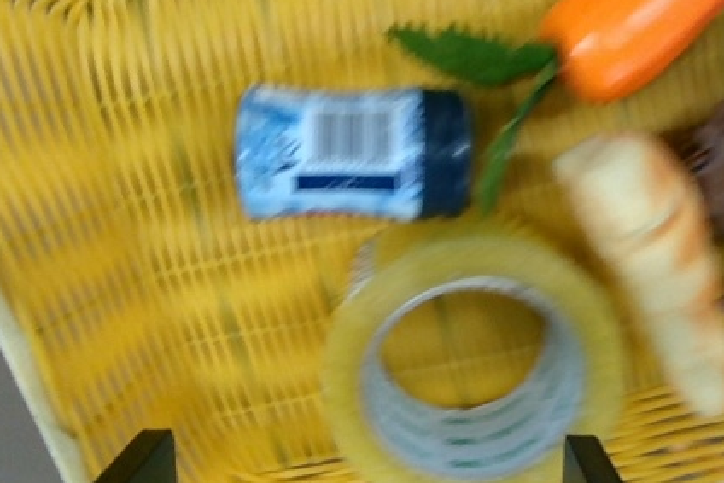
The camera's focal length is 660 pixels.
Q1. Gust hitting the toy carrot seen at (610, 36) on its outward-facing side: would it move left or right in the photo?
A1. Left

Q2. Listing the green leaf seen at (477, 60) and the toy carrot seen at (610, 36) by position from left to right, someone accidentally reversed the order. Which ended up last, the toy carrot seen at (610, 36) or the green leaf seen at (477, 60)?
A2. The green leaf

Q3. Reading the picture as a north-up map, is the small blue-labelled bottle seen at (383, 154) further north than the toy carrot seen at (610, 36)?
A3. No

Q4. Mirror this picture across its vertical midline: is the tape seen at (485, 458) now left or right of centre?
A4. Left

